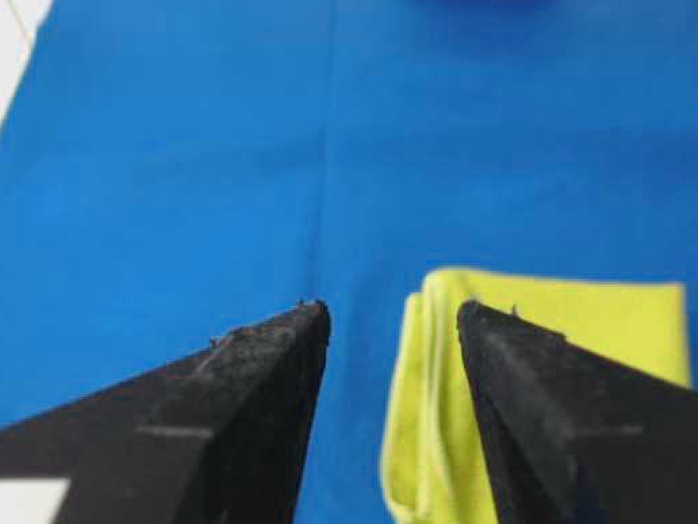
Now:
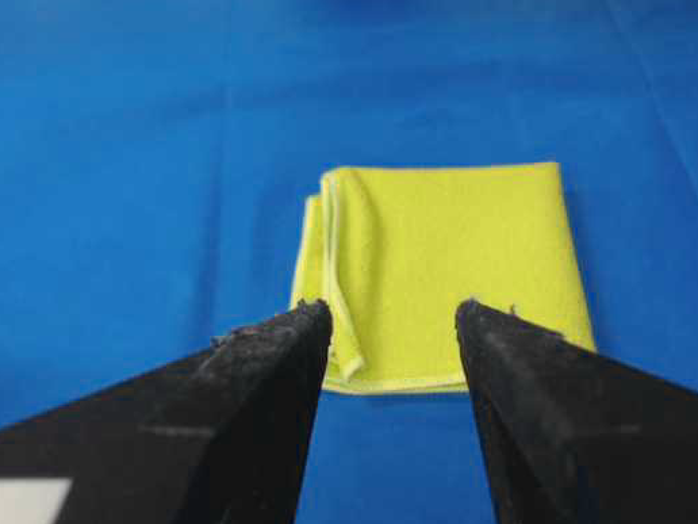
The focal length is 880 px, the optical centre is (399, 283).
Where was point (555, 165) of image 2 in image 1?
[680, 287]
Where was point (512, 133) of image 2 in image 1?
[632, 224]
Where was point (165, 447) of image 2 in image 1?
on the gripper
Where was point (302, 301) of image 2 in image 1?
[398, 433]
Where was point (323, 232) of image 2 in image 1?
[425, 352]
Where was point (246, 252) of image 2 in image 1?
[342, 356]
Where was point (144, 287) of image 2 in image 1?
hidden
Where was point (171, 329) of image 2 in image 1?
hidden
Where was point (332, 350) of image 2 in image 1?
[428, 509]
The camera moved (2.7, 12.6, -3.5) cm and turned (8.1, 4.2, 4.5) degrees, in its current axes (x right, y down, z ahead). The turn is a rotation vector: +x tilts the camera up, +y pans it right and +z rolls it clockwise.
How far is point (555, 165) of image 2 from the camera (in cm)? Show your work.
Same point in image 1: (680, 287)
Lens distortion: small
Without the rotation = (680, 287) rotated by (-8.1, -4.2, -4.5) degrees = (617, 391)
Shift in y = 391 - 165 = 226 px
Pixels from centre = 391 - 283 = 108 px
Depth = (focal length * move down - pixels from centre * move ahead) / shift = (880 * 12.6 - 108 * (-3.5)) / 226 = (11088 - (-378)) / 226 = 11466 / 226 = 50.7 cm
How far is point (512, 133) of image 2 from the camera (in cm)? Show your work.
Same point in image 1: (632, 224)
Lens distortion: small
Without the rotation = (632, 224) rotated by (-8.1, -4.2, -4.5) degrees = (564, 333)
Shift in y = 333 - 133 = 200 px
Pixels from centre = 333 - 283 = 50 px
Depth = (focal length * move down - pixels from centre * move ahead) / shift = (880 * 12.6 - 50 * (-3.5)) / 200 = (11088 - (-175)) / 200 = 11263 / 200 = 56.3 cm
